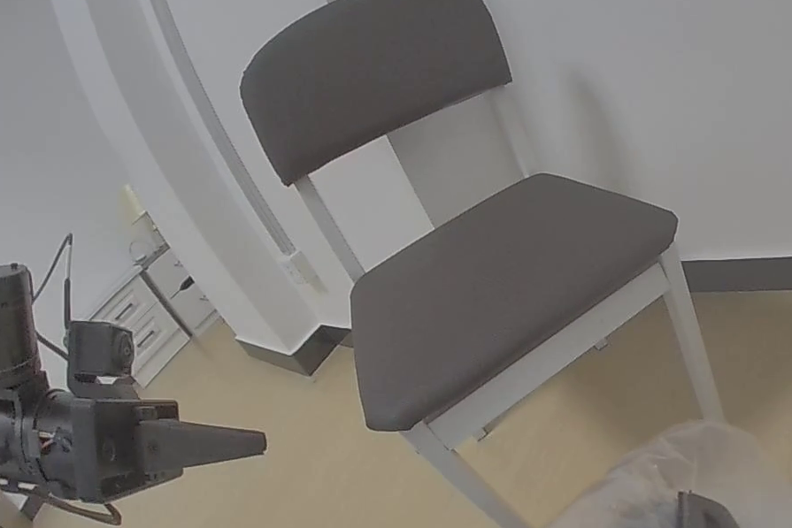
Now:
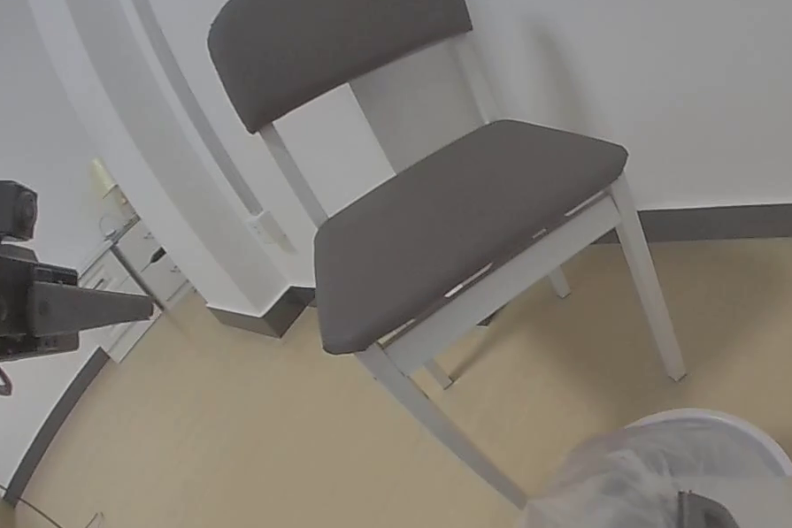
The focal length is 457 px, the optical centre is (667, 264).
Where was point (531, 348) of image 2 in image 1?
[567, 400]
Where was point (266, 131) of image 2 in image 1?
[301, 183]
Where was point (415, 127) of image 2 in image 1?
[451, 175]
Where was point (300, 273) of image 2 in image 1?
[332, 314]
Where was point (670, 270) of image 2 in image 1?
[712, 324]
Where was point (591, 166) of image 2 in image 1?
[640, 235]
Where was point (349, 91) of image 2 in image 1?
[385, 142]
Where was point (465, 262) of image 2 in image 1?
[512, 339]
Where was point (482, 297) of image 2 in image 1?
[528, 370]
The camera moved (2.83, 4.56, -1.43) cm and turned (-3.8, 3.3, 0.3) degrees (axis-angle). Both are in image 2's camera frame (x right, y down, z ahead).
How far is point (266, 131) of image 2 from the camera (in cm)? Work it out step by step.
Match in image 1: (301, 183)
Lens distortion: too large to triangulate
Estimated depth ~ 51.9 cm
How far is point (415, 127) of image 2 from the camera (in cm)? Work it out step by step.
Match in image 1: (451, 175)
Lens distortion: too large to triangulate
Estimated depth ~ 79.5 cm
